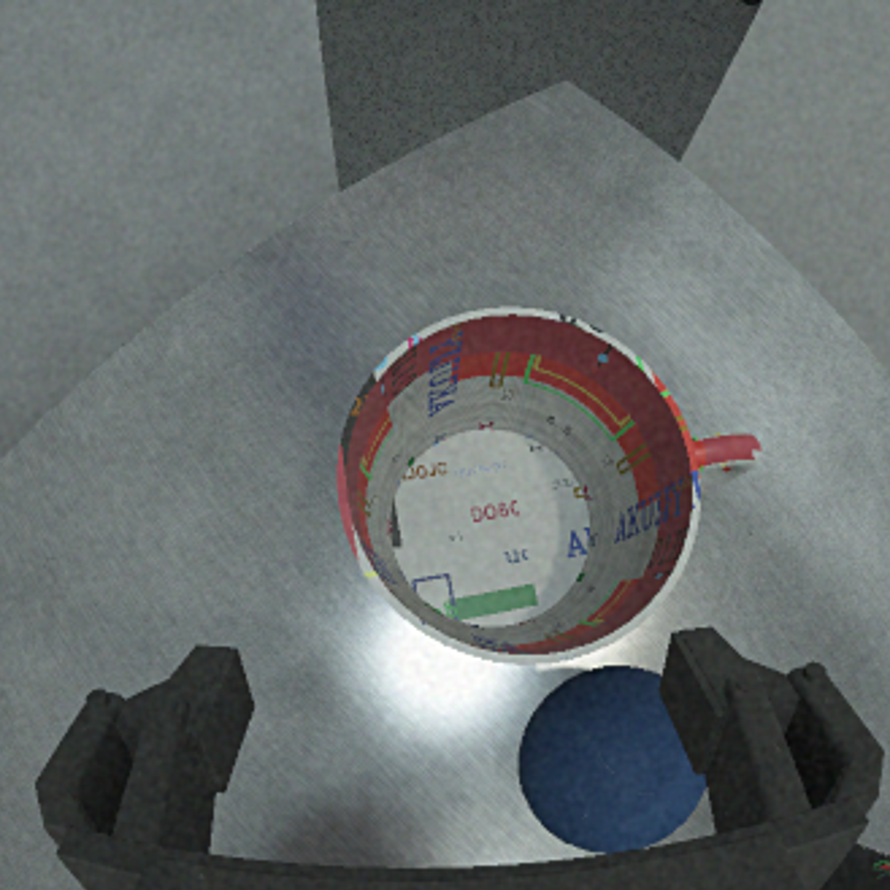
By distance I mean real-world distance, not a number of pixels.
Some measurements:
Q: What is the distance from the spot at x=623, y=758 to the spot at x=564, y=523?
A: about 8.5 cm
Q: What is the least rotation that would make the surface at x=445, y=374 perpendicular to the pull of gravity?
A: about 85 deg
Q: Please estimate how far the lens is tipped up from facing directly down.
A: about 19 deg
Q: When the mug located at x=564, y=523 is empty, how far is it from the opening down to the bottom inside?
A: about 6.4 cm
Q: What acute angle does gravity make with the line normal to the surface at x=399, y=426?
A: about 83 deg
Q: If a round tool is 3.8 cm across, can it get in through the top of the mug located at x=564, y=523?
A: yes
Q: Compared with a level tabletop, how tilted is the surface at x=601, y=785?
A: about 26 deg
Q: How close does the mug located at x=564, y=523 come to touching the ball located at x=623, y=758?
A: about 1.3 cm
